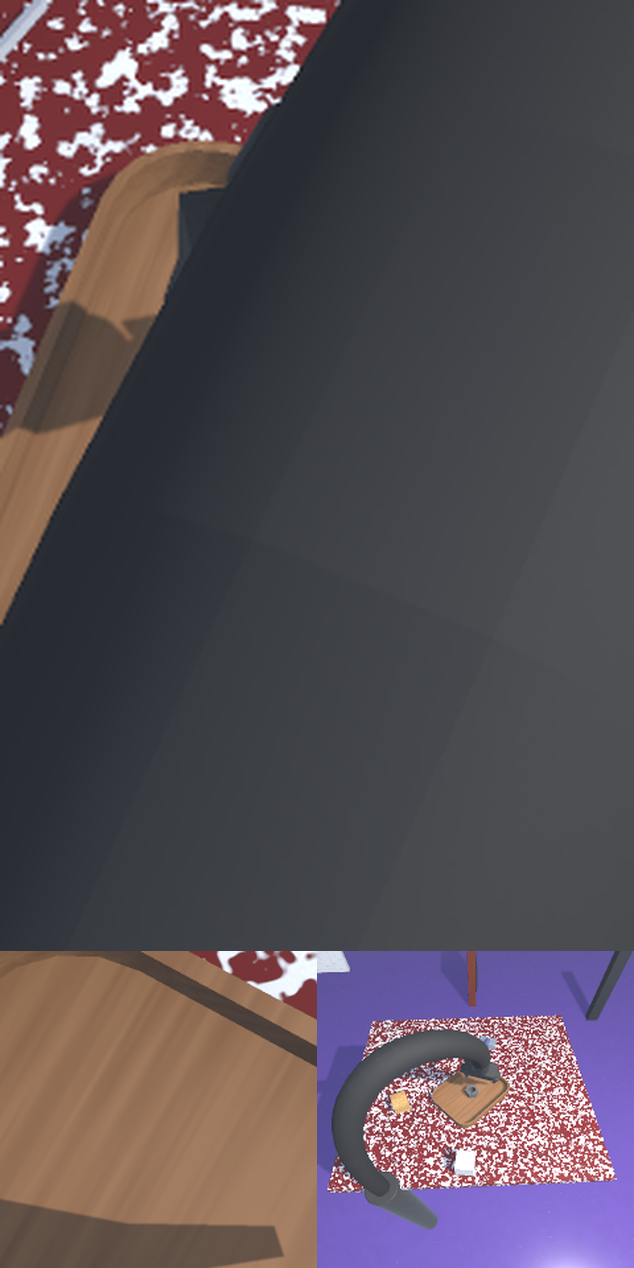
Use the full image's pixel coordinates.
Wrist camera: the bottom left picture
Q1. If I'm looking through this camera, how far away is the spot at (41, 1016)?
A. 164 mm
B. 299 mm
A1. A

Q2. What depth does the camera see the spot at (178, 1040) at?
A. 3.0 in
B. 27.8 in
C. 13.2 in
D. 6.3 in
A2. D

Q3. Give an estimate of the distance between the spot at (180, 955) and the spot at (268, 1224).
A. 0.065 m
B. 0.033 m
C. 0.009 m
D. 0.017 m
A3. A

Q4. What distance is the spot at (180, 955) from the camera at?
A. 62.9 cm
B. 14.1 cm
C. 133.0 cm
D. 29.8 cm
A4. B

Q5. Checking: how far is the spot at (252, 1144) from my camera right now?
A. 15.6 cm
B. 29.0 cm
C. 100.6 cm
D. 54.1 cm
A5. A

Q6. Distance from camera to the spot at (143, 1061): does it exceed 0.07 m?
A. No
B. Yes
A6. B

